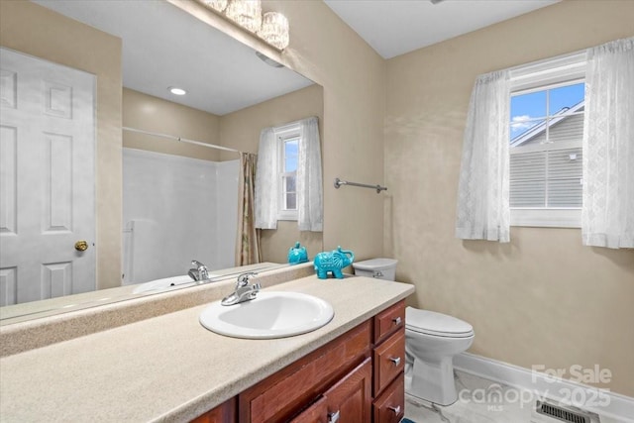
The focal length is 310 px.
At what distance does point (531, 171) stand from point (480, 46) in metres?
0.96

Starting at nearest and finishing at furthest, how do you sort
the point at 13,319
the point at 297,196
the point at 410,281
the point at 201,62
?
the point at 13,319 → the point at 201,62 → the point at 297,196 → the point at 410,281

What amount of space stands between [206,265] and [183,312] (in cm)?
23

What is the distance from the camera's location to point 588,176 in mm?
1757

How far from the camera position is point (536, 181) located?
6.58 ft

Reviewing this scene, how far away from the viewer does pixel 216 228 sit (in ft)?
4.44

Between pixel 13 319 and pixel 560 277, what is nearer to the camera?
pixel 13 319

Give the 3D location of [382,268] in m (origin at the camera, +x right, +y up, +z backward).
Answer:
(0.47, -0.41, -2.19)

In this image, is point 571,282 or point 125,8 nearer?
point 125,8

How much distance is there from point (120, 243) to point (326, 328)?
761mm

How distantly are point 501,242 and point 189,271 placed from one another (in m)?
1.92

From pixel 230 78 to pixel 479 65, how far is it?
1793mm

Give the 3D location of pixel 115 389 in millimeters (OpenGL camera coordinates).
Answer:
(-418, -370, -640)

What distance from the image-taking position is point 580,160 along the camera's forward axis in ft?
6.15

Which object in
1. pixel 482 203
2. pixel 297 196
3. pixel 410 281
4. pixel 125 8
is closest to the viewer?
pixel 125 8

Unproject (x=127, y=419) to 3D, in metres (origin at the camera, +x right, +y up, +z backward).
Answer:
(-0.33, -0.37, -0.54)

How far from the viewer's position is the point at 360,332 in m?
1.17

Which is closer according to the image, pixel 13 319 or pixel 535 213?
pixel 13 319

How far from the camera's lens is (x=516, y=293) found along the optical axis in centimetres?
207

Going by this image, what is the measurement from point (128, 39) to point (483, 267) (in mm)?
2372

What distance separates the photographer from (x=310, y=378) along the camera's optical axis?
921mm

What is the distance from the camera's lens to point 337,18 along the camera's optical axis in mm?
2090

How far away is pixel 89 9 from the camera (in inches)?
38.1
